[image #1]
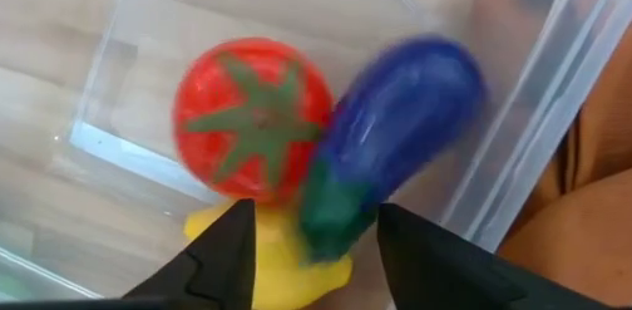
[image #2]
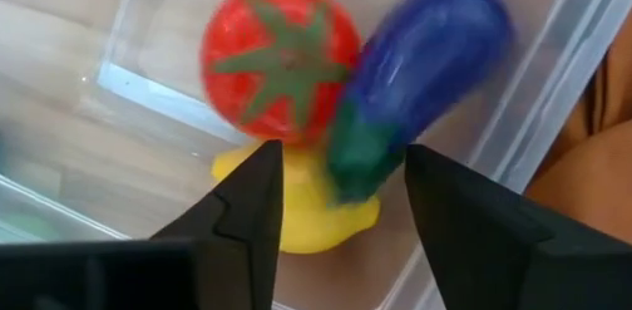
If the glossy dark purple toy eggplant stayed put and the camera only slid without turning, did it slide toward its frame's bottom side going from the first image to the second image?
Yes.

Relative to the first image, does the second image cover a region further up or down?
Down.

